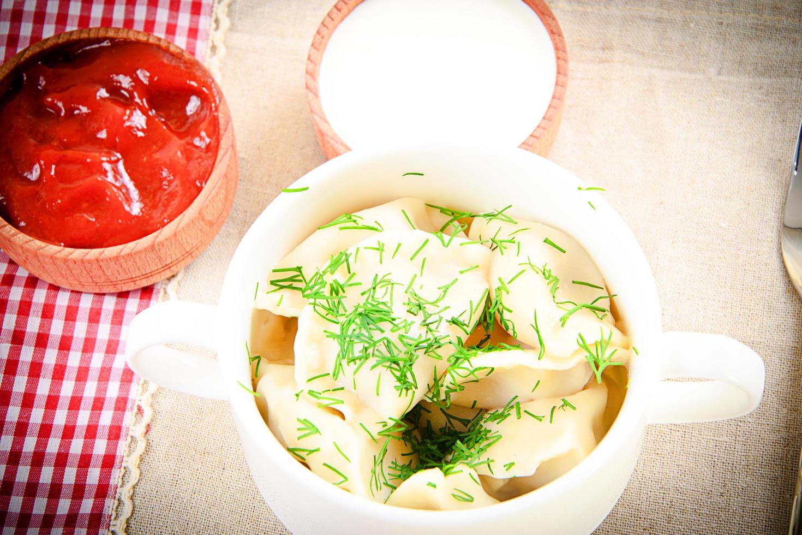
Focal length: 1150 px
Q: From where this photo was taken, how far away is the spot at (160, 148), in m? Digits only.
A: 0.440
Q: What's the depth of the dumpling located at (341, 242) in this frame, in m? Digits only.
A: 0.336
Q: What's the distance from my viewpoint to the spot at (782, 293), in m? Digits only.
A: 0.443
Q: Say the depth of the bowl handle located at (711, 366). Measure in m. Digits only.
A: 0.302
